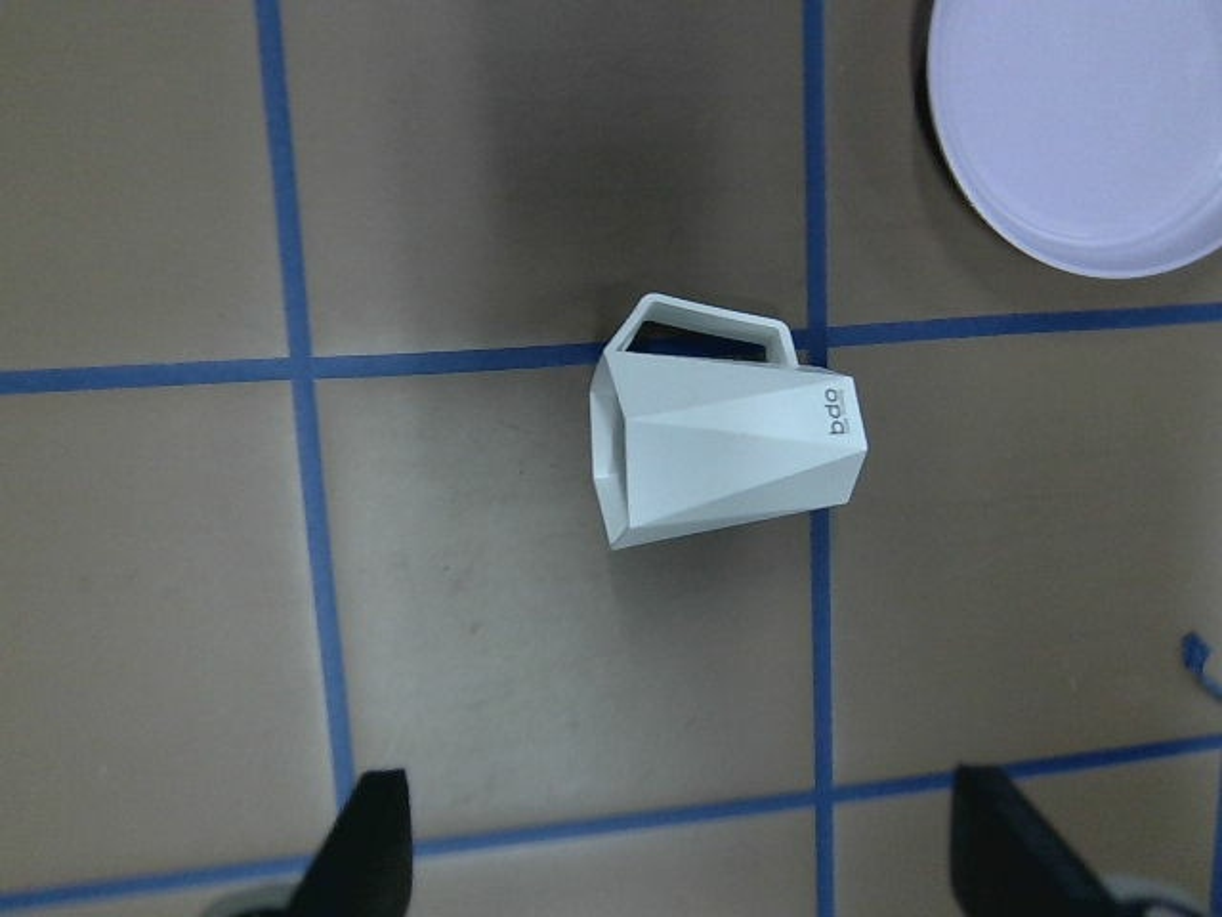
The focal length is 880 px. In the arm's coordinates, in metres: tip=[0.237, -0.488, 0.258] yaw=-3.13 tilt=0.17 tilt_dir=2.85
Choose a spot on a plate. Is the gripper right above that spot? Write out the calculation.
Plate: pixel (1079, 106)
Spot straight below the gripper: (555, 500)
Offset right in the image ≈ 0.254 m
Offset up in the image ≈ 0.181 m
Image right, in the arm's axes = (cos(yaw), sin(yaw)) = (cos(-3.13), sin(-3.13)) = (-1.000, -0.012)
Image up, in the arm's axes = (-sin(yaw), cos(yaw)) = (0.012, -1.000)
Move = offset right * image right + offset up * image up = 0.254 * (-1.000, -0.012) + 0.181 * (0.012, -1.000) = (-0.252, -0.184) m
New position = tip + move = (0.237, -0.488) + (-0.252, -0.184) = (-0.015, -0.672) m
Length of the move = sqrt((-0.252)^2 + (-0.184)^2) = 0.312 m
Lined up (within 0.02 m)? 0.312 >= 0.02, so no
